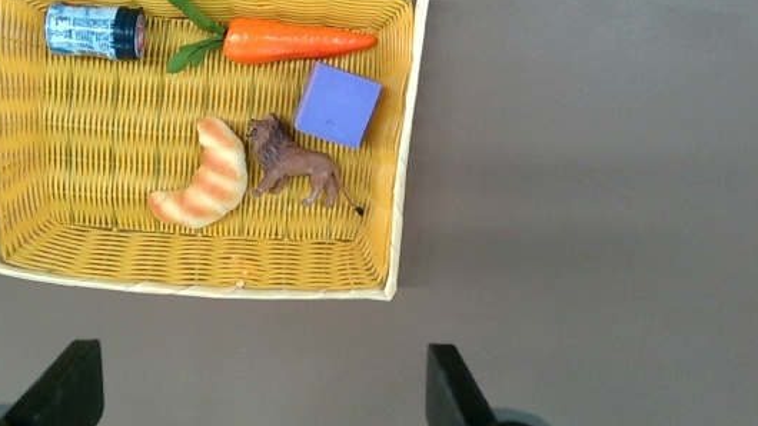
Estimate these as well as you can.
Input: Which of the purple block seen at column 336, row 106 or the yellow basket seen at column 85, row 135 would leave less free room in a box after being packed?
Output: The yellow basket
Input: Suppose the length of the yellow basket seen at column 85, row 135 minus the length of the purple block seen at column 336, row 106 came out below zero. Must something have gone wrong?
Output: Yes
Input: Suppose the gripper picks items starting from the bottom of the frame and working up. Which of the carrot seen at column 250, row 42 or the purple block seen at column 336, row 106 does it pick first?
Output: The purple block
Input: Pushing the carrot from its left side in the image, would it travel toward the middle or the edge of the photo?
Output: The middle
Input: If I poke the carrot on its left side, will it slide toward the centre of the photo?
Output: Yes
